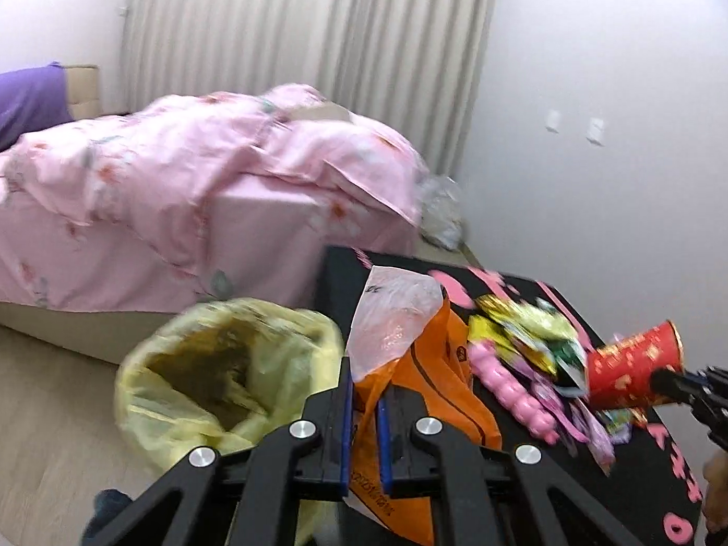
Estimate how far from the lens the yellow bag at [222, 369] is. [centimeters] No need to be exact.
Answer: 35 cm
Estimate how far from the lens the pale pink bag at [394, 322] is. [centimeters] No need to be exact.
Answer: 12 cm
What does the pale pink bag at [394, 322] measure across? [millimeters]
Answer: 25 mm
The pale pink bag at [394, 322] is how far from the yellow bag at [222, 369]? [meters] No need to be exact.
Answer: 0.31 m
